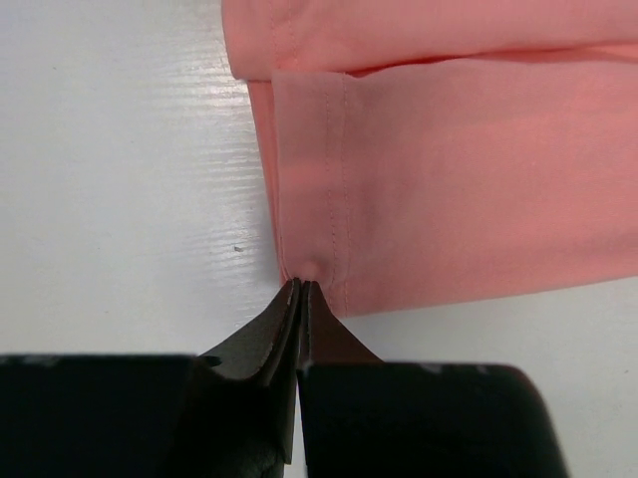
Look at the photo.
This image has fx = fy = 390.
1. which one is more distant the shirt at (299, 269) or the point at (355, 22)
The shirt at (299, 269).
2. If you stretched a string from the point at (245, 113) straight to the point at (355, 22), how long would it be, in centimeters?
~5.4 cm.
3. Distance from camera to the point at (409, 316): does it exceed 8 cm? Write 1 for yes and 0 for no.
1
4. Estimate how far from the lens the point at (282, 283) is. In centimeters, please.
~17.3 cm.
